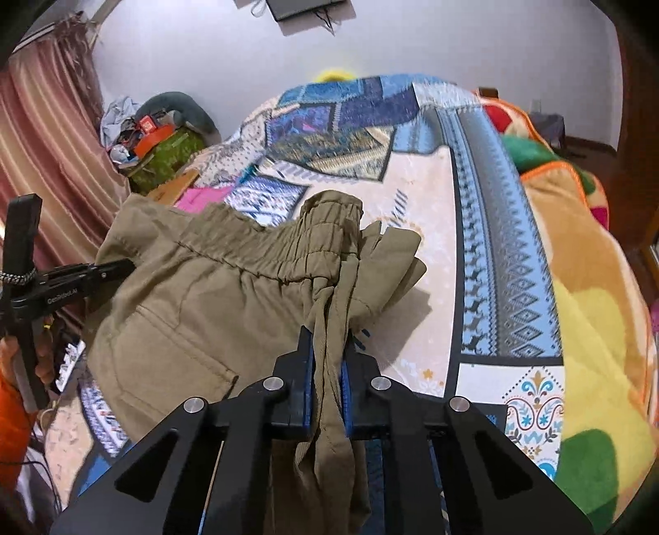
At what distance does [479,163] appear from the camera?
250mm

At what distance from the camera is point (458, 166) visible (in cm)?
26.0

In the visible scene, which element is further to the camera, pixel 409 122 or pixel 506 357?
pixel 409 122

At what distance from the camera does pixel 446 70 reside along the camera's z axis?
925 millimetres

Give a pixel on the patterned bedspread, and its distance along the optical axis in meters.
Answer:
(437, 247), 0.216 meters

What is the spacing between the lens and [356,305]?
0.407ft

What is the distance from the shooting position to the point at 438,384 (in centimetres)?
13.6

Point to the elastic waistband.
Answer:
(288, 247)

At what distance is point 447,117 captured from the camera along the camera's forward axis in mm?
315

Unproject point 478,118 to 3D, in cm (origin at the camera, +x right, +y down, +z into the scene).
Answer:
(24.5, -24.1, 28.7)

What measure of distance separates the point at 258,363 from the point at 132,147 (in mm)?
1921

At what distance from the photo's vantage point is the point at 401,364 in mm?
156

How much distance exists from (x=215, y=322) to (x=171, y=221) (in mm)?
143

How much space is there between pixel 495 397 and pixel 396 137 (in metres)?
0.350

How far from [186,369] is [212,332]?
1.25 inches

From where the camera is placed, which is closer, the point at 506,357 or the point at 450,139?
the point at 506,357

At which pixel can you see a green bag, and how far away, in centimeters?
[169,161], 123.3 centimeters

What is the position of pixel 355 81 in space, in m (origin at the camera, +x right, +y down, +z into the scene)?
(0.094, -0.534, 0.557)

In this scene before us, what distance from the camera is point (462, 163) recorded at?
0.853 ft

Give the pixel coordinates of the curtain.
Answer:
(50, 136)

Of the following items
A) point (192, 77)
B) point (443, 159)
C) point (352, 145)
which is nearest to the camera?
point (443, 159)
